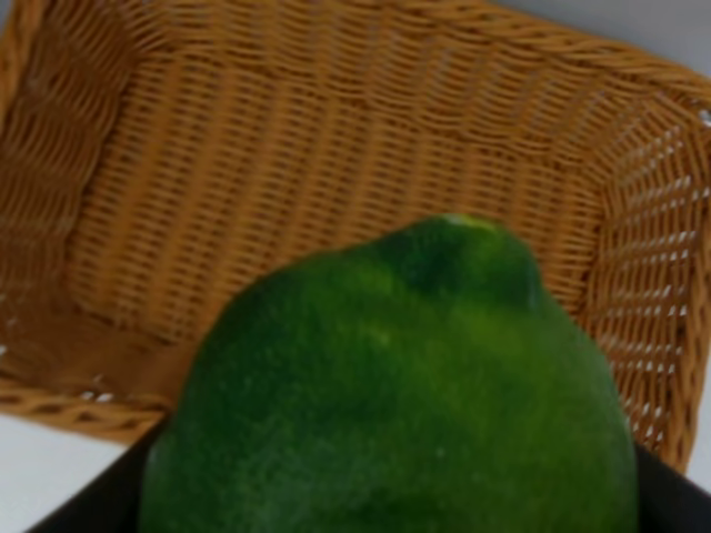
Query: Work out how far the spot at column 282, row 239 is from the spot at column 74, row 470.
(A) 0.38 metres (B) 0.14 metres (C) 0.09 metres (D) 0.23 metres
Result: B
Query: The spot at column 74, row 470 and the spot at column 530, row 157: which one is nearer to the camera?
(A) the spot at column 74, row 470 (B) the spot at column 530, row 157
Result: A
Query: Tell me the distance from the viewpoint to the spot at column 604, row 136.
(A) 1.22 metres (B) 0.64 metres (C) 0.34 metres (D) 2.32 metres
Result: C
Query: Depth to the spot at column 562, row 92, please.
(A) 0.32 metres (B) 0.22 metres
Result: A
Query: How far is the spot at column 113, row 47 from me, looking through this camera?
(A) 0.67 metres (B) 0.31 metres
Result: B
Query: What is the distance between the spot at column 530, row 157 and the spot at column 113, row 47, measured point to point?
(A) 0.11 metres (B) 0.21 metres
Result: B
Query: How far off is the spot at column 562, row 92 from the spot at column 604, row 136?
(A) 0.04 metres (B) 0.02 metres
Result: A
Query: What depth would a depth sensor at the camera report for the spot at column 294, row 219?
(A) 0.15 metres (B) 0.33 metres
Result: B
